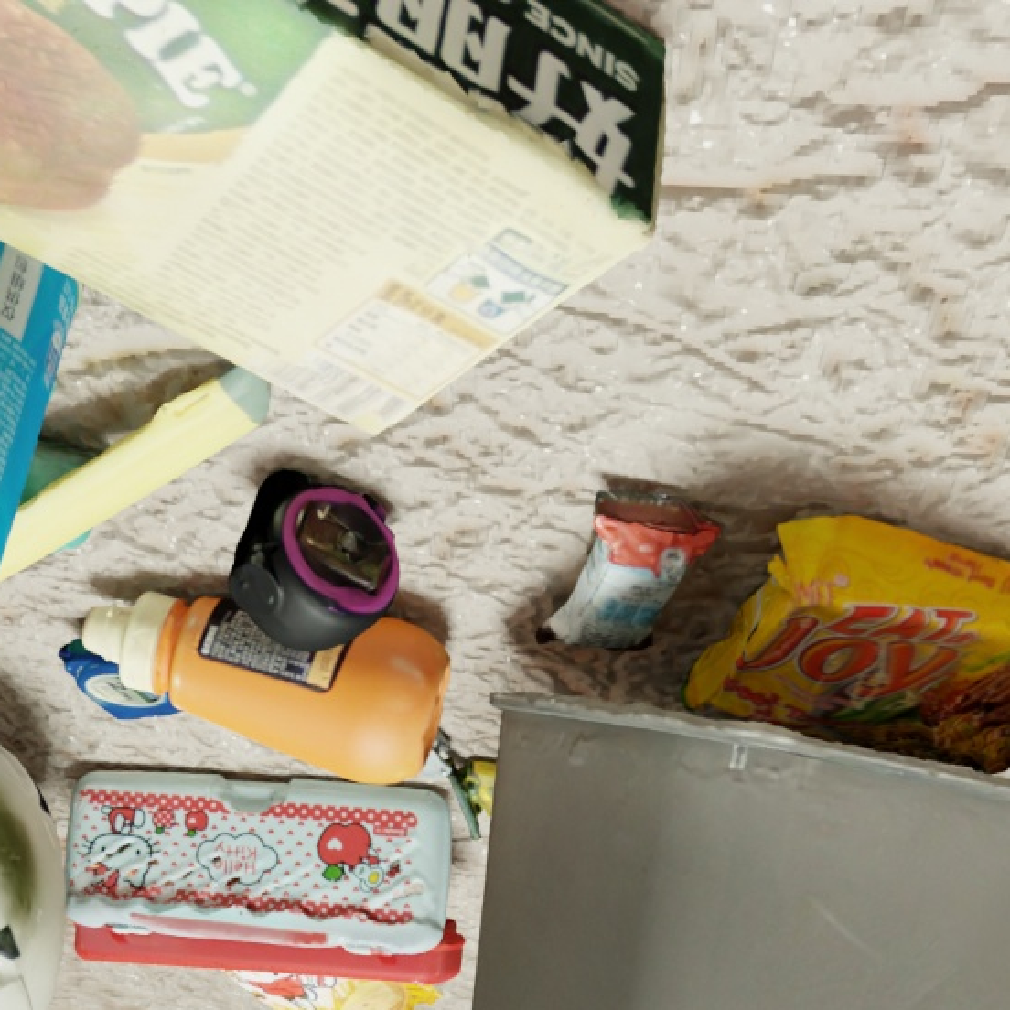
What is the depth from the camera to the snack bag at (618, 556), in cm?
59.7
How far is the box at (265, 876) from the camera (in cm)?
86.9
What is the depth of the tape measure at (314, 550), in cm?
59.2
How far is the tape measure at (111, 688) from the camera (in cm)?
73.4
